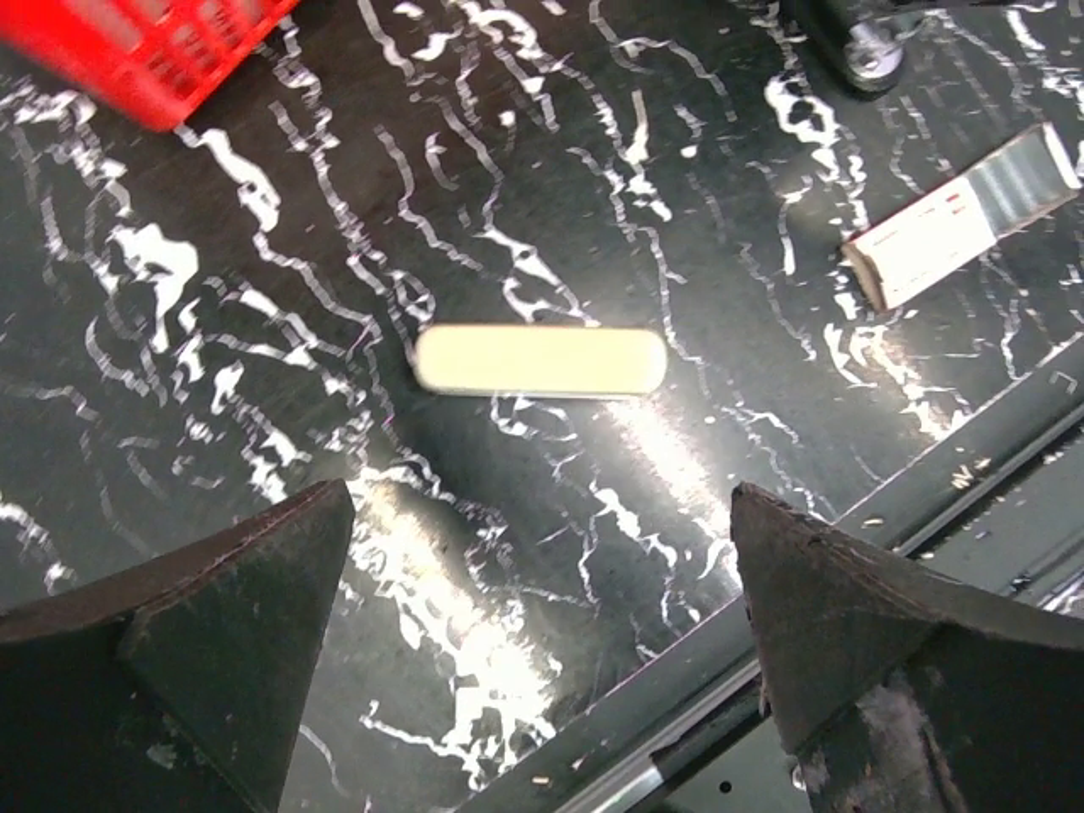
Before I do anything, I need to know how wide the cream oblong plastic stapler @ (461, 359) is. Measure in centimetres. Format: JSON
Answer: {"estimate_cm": 2.8}
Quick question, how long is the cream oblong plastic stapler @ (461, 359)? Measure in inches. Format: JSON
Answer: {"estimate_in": 4.1}
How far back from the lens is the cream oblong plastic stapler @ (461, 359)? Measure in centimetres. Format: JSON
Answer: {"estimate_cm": 27.4}
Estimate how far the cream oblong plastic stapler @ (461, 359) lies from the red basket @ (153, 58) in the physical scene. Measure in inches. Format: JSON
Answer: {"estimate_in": 6.3}
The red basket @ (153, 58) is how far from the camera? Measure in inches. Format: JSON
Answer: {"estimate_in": 9.5}
